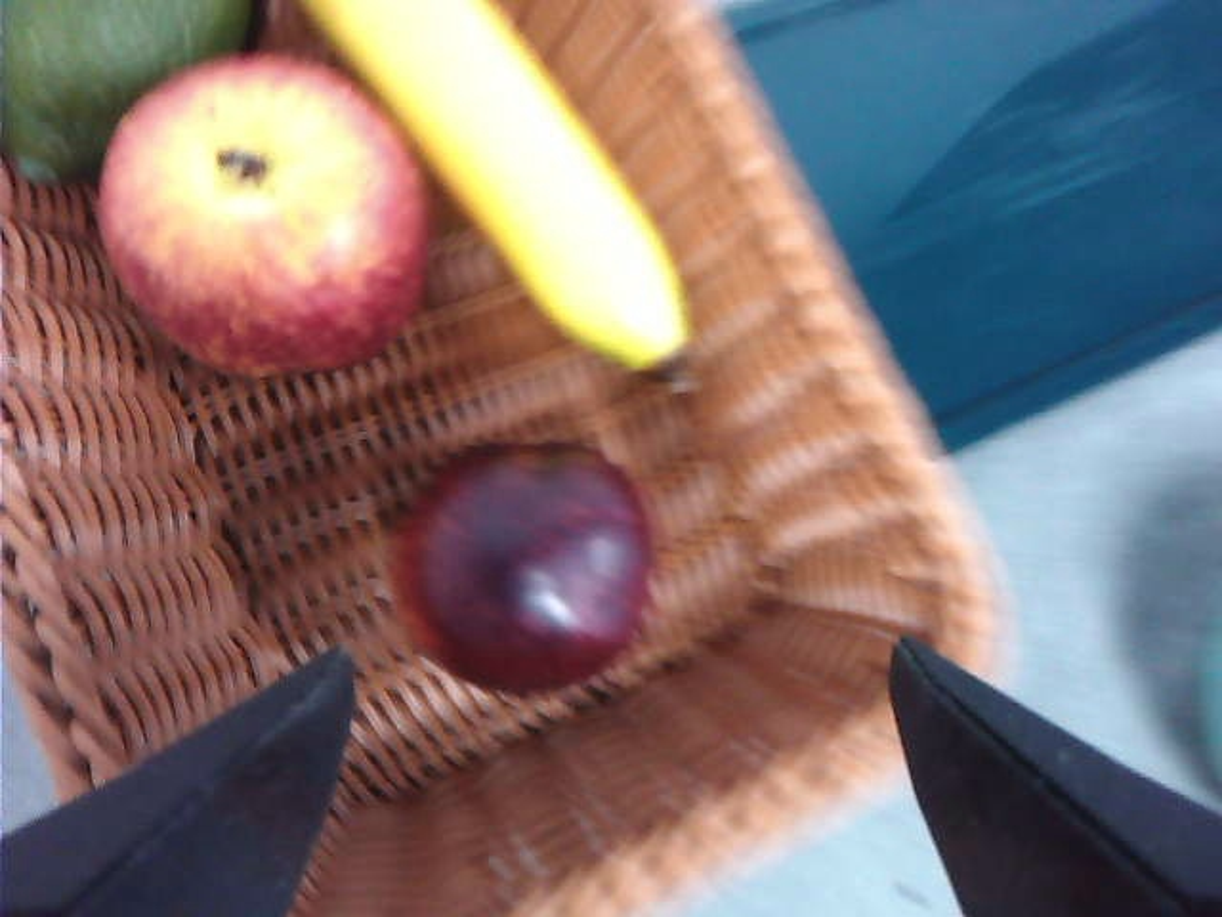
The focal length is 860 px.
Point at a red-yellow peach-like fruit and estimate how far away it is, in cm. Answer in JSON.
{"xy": [264, 213], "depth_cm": 17.7}
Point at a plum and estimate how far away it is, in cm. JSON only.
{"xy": [526, 562], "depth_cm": 17.4}
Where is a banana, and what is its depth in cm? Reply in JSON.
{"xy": [506, 172], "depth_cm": 21.6}
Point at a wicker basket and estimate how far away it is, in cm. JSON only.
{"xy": [802, 480], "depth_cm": 22.8}
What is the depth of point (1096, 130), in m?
0.30
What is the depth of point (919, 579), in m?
0.21
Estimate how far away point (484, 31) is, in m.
0.22
